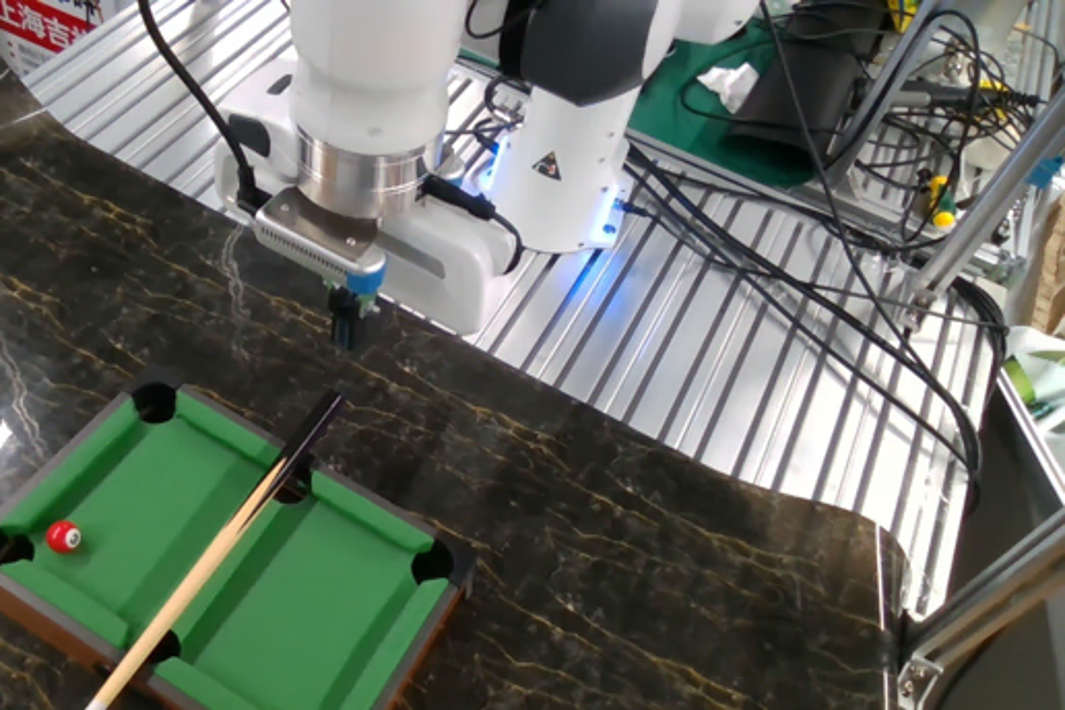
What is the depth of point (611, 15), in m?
0.46
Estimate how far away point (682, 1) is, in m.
0.48
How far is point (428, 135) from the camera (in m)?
0.50
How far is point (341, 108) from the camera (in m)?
0.47
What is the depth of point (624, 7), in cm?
45.5
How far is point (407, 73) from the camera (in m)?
0.45
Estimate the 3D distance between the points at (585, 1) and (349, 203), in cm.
15.9
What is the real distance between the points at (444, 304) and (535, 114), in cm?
53.1
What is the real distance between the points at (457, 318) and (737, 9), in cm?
48.7
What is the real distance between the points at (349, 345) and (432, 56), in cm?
26.3
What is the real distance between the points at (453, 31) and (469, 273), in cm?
13.8
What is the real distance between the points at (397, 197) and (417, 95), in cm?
6.5
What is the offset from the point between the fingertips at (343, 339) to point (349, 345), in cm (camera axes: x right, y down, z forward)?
0.5, 0.5, -1.4
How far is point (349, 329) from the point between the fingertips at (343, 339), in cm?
3.1
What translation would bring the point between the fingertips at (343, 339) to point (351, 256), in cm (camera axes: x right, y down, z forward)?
1.2, -4.8, -10.1
